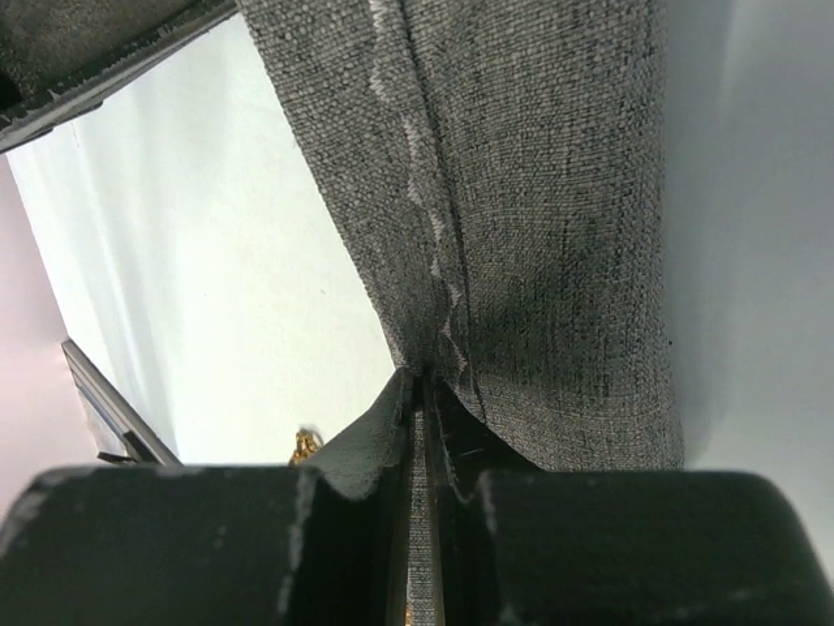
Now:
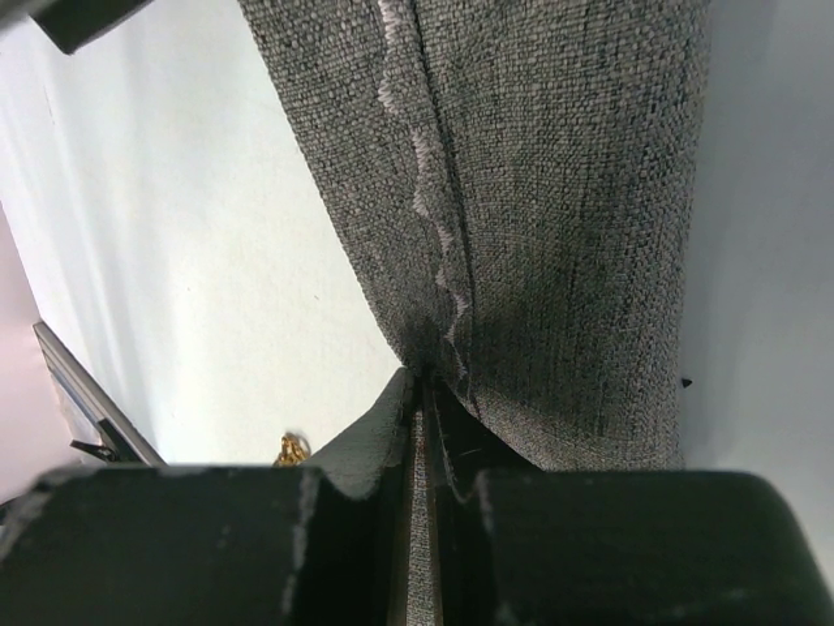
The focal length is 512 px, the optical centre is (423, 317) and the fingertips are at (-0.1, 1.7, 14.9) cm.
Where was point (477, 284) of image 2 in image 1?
[469, 270]
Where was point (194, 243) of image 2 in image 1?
[207, 247]
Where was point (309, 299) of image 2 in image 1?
[316, 294]
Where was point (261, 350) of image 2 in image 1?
[273, 348]
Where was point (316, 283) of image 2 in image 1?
[321, 278]
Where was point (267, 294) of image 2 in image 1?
[277, 291]
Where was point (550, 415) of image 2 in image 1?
[552, 388]
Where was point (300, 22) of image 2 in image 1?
[293, 15]
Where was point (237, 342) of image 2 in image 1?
[250, 342]
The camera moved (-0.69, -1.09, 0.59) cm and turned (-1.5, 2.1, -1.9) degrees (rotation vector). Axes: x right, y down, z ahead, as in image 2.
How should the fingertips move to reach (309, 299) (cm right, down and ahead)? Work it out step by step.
In image 1: (316, 294)
Lens distortion: small
Corrected for the turn = (316, 294) rotated by (1.5, -2.1, 1.9) degrees = (297, 276)
Parallax in y = 276 − 299 = -23 px
Pixels from centre = 276 − 317 = -41 px
Depth = (focal length × move down − pixels from centre × move ahead) ÷ parallax = (512 × (-1.09) − (-41) × 0.59) ÷ (-23) = (-558.08 − (-24.19)) ÷ (-23) = -533.89 ÷ (-23) = 23.2 cm
Right of the camera = (x − centre x) × depth ÷ focal length = (309 − 423) × 23.2 ÷ 512 = -5.2 cm
Down from the camera = (y − centre y) × depth ÷ focal length = (299 − 317) × 23.2 ÷ 512 = -0.8 cm
Offset = (right, down, depth) − fingertips = (-5.2, -0.8, 23.2) − (-0.1, 1.7, 14.9) = (-5.1, -2.5, 8.3) cm
Between the fingers? no
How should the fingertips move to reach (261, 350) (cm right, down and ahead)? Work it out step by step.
In image 1: (273, 348)
Lens distortion: small
Corrected for the turn = (273, 348) rotated by (1.5, -2.1, 1.9) degrees = (252, 329)
Parallax in y = 329 − 350 = -21 px
Pixels from centre = 329 − 317 = 12 px
Depth = (focal length × move down − pixels from centre × move ahead) ÷ parallax = (512 × (-1.09) − 12 × 0.59) ÷ (-21) = (-558.08 − 7.08) ÷ (-21) = -565.16 ÷ (-21) = 26.9 cm
Right of the camera = (x − centre x) × depth ÷ focal length = (261 − 423) × 26.9 ÷ 512 = -8.5 cm
Down from the camera = (y − centre y) × depth ÷ focal length = (350 − 317) × 26.9 ÷ 512 = 1.7 cm
Offset = (right, down, depth) − fingertips = (-8.5, 1.7, 26.9) − (-0.1, 1.7, 14.9) = (-8.4, 0.0, 12.0) cm
Between the fingers? no
